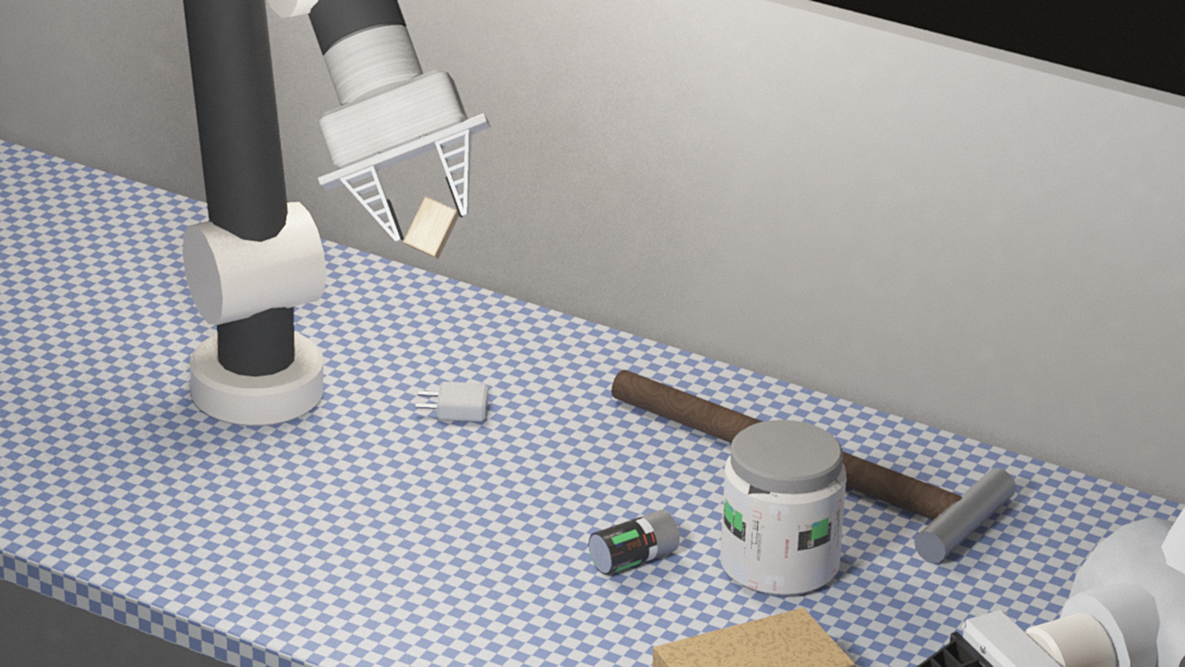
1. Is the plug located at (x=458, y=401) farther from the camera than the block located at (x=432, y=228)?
yes
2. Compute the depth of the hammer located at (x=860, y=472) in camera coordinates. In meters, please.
2.70 m
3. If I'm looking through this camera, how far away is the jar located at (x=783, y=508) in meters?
2.55 m
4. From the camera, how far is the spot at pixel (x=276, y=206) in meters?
2.73 m
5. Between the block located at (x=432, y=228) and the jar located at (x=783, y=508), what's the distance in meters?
0.35 m
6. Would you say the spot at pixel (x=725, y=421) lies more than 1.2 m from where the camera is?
yes
